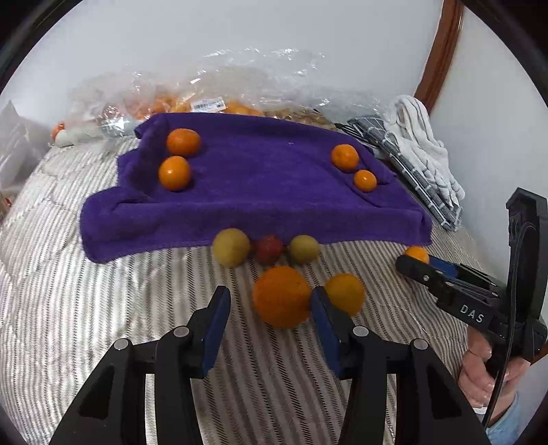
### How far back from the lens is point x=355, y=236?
Point x=355, y=236 sits about 8.0 in away.

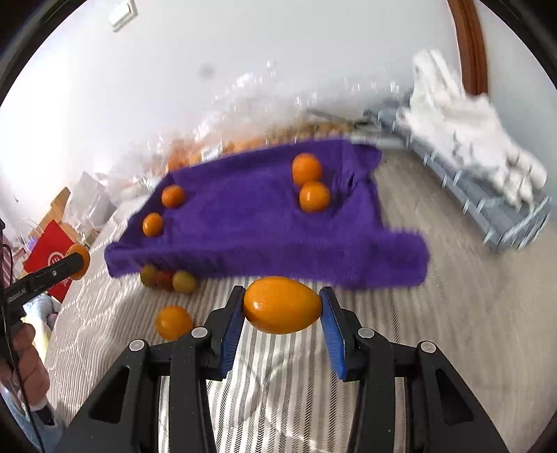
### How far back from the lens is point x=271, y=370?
Point x=271, y=370 sits about 5.3 in away.

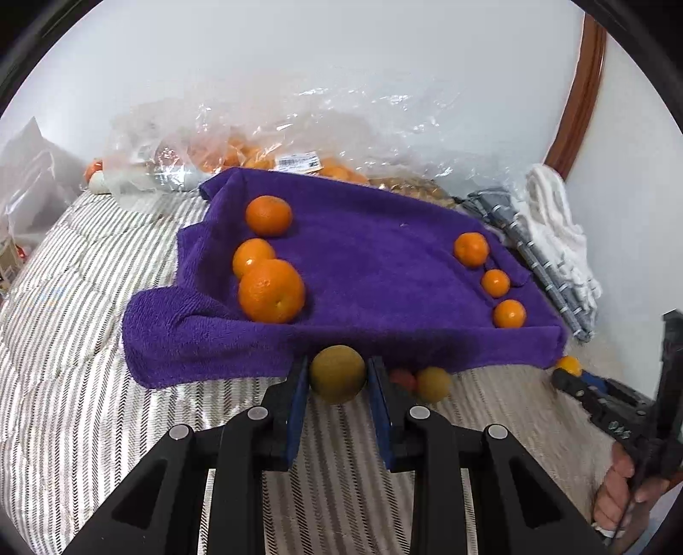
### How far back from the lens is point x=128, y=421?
Point x=128, y=421 sits about 3.7 in away.

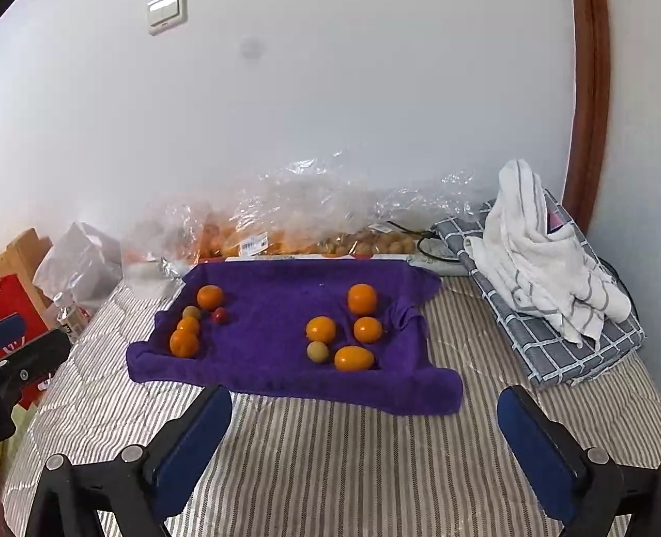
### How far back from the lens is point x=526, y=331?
Point x=526, y=331 sits about 12.2 in away.

